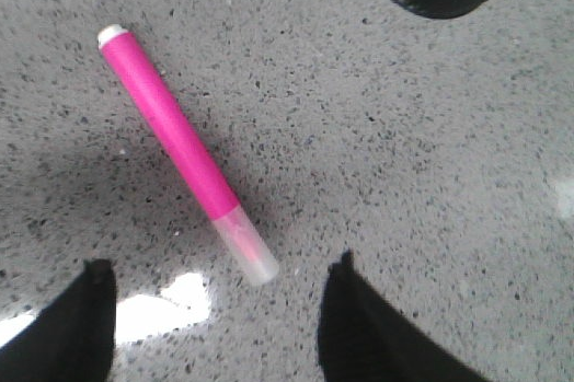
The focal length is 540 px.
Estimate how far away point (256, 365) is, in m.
0.248
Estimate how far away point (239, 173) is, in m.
0.254
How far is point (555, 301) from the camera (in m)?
0.286
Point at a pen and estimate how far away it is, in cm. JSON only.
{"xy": [119, 47], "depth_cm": 23.2}
